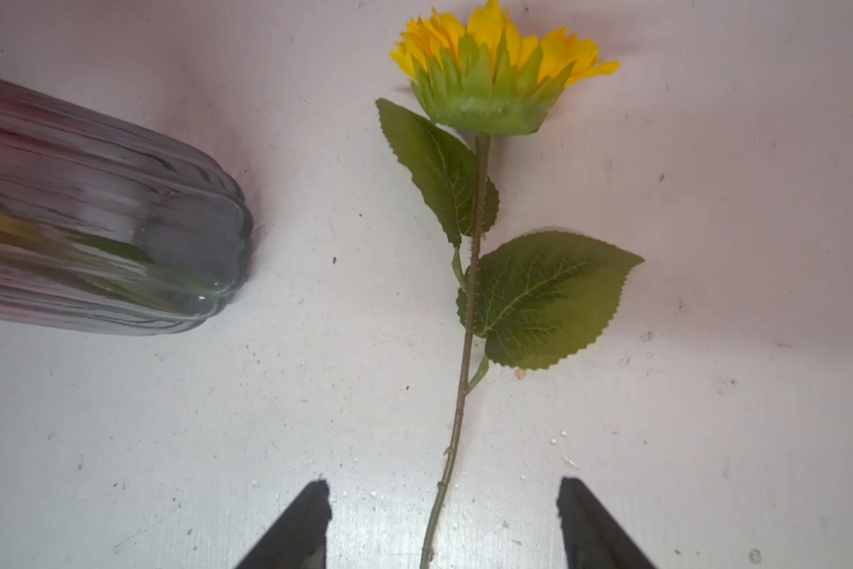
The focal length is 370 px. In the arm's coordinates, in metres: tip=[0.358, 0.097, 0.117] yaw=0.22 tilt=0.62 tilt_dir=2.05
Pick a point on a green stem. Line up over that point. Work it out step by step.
Green stem: pixel (470, 317)
Where the gripper would land: (483, 418)
Error right in the picture ≈ -0.006 m
Error up in the picture ≈ 0.048 m
Picture right, in the arm's axes = (cos(yaw), sin(yaw)) = (cos(0.22), sin(0.22)) = (0.976, 0.218)
Picture up, in the arm's axes = (-sin(yaw), cos(yaw)) = (-0.218, 0.976)
Move = error right * picture right + error up * picture up = -0.006 * (0.976, 0.218) + 0.048 * (-0.218, 0.976) = (-0.016, 0.046) m
Target = tip + move = (0.358, 0.097) + (-0.016, 0.046) = (0.342, 0.143) m
Length of the move = sqrt((-0.016)^2 + 0.046^2) = 0.049 m
Lined up before the move (within 0.02 m)? 0.049 >= 0.02, so no
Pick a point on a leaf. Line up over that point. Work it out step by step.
Leaf: pixel (551, 278)
Where the gripper would land: (483, 418)
Error right in the picture ≈ 0.034 m
Error up in the picture ≈ 0.066 m
Picture right, in the arm's axes = (cos(yaw), sin(yaw)) = (cos(0.22), sin(0.22)) = (0.976, 0.218)
Picture up, in the arm's axes = (-sin(yaw), cos(yaw)) = (-0.218, 0.976)
Move = error right * picture right + error up * picture up = 0.034 * (0.976, 0.218) + 0.066 * (-0.218, 0.976) = (0.019, 0.072) m
Target = tip + move = (0.358, 0.097) + (0.019, 0.072) = (0.377, 0.169) m
Length of the move = sqrt(0.019^2 + 0.072^2) = 0.074 m
Lined up before the move (within 0.02 m)? 0.074 >= 0.02, so no
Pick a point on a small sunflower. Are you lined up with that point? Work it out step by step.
Small sunflower: pixel (492, 76)
Where the gripper would land: (483, 418)
Error right in the picture ≈ 0.009 m
Error up in the picture ≈ 0.135 m
Picture right, in the arm's axes = (cos(yaw), sin(yaw)) = (cos(0.22), sin(0.22)) = (0.976, 0.218)
Picture up, in the arm's axes = (-sin(yaw), cos(yaw)) = (-0.218, 0.976)
Move = error right * picture right + error up * picture up = 0.009 * (0.976, 0.218) + 0.135 * (-0.218, 0.976) = (-0.021, 0.134) m
Target = tip + move = (0.358, 0.097) + (-0.021, 0.134) = (0.337, 0.231) m
Length of the move = sqrt((-0.021)^2 + 0.134^2) = 0.136 m
Lined up (within 0.02 m)? 0.136 >= 0.02, so no
